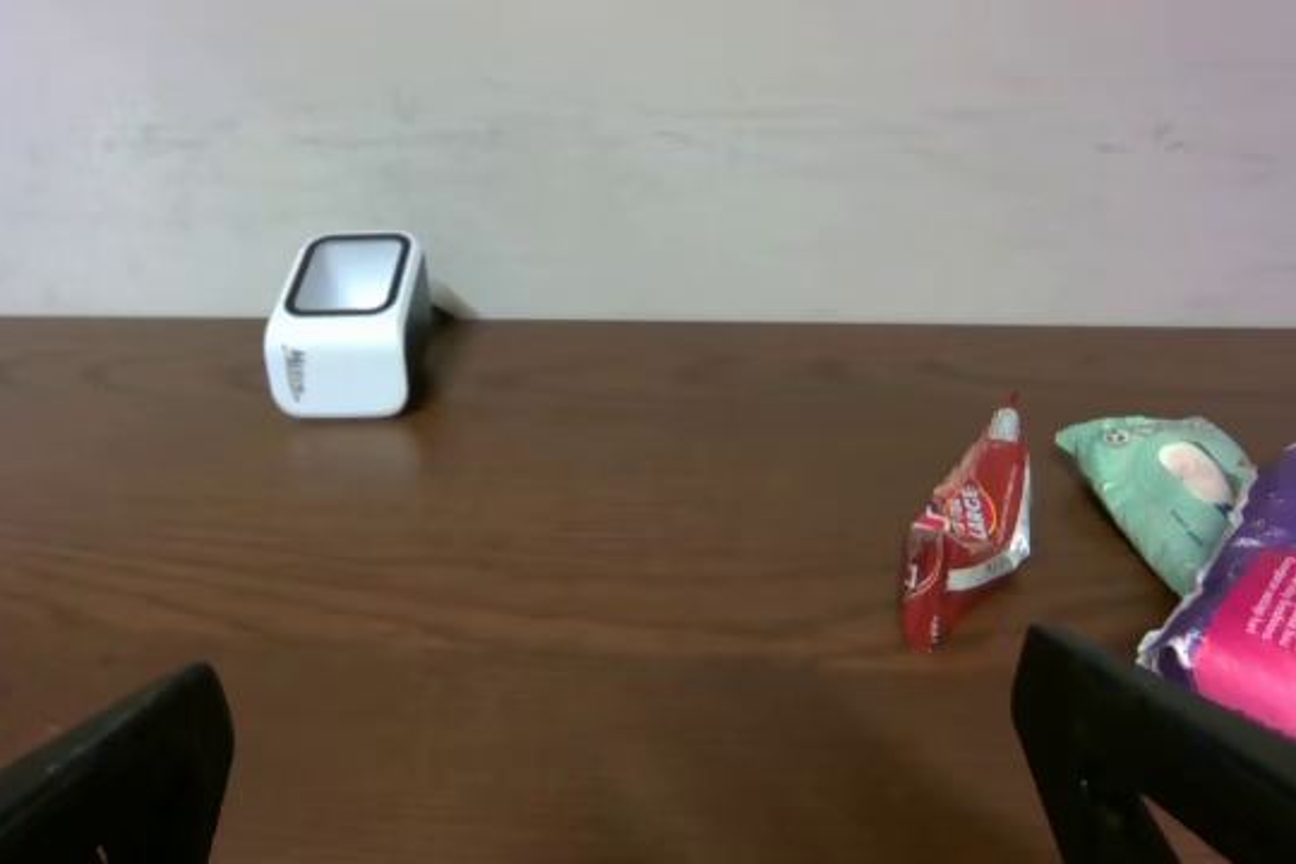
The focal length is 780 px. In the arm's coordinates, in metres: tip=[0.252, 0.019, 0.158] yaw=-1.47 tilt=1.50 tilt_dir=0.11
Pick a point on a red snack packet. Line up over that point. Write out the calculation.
Red snack packet: at (968, 541)
Going straight down, the gripper lands: below the picture
Offset right in the picture ≈ 0.152 m
Offset up in the picture ≈ 0.203 m
Picture right, in the arm's axes = (cos(yaw), sin(yaw)) = (cos(-1.47), sin(-1.47)) = (0.101, -0.995)
Picture up, in the arm's axes = (-sin(yaw), cos(yaw)) = (0.995, 0.101)
Move = offset right · picture right + offset up · picture up = 0.152 · (0.101, -0.995) + 0.203 · (0.995, 0.101) = (0.217, -0.131) m
New position = tip + move = (0.252, 0.019) + (0.217, -0.131) = (0.469, -0.112) m
Length of the move = √(0.217² + (-0.131)²) = 0.253 m
Lined up to begin with (within 0.02 m)? 0.253 ≥ 0.02, so no
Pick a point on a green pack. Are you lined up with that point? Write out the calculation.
Green pack: at (1170, 471)
Going straight down, the gripper lands: below the picture
Offset right in the picture ≈ 0.258 m
Offset up in the picture ≈ 0.240 m
Picture right, in the arm's axes = (cos(yaw), sin(yaw)) = (cos(-1.47), sin(-1.47)) = (0.101, -0.995)
Picture up, in the arm's axes = (-sin(yaw), cos(yaw)) = (0.995, 0.101)
Move = offset right · picture right + offset up · picture up = 0.258 · (0.101, -0.995) + 0.240 · (0.995, 0.101) = (0.265, -0.232) m
New position = tip + move = (0.252, 0.019) + (0.265, -0.232) = (0.517, -0.213) m
Length of the move = √(0.265² + (-0.232)²) = 0.352 m
Lined up (within 0.02 m)? 0.352 ≥ 0.02, so no
